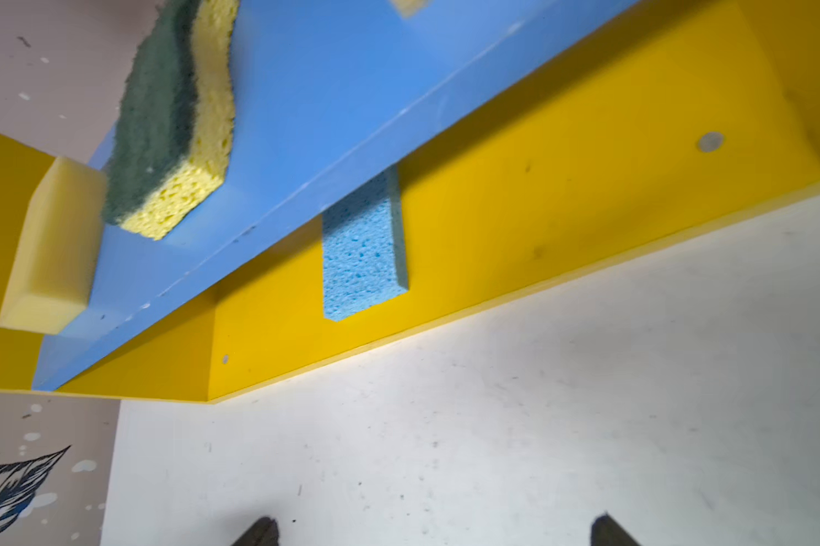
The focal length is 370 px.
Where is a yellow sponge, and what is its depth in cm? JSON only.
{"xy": [53, 269], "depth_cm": 23.2}
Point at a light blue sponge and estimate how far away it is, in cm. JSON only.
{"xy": [365, 265], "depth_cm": 27.3}
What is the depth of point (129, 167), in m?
0.16
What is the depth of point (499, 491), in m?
0.21
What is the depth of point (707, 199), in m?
0.17
